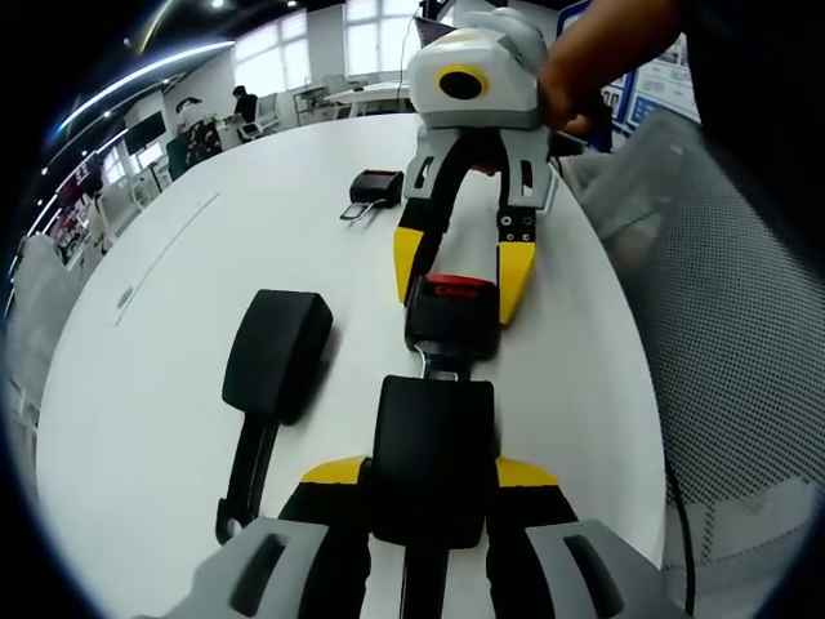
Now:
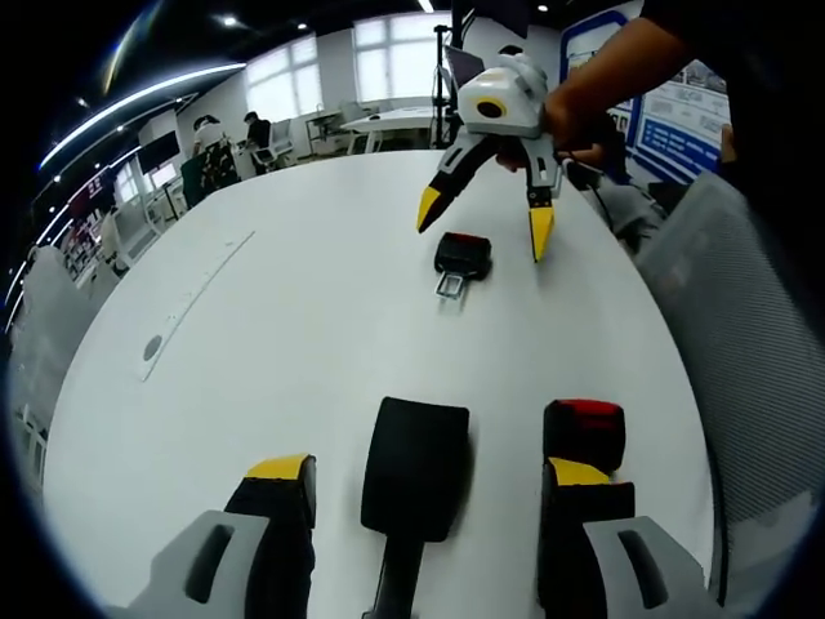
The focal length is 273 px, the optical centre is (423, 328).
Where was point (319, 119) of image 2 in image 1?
[306, 92]
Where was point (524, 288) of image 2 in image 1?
hidden
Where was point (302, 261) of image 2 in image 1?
[249, 208]
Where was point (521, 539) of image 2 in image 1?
hidden
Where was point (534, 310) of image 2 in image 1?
hidden
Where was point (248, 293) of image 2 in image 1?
[202, 239]
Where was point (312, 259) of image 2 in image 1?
[257, 206]
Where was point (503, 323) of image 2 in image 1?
hidden
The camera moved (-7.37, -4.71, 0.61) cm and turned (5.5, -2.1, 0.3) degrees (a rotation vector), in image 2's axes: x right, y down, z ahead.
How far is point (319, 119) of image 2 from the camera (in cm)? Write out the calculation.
In image 1: (306, 92)
Lens distortion: too large to triangulate
Estimated depth: about 287.1 cm
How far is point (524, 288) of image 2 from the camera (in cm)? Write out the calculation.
In image 1: hidden, so can't triangulate
Estimated depth: about 24.3 cm
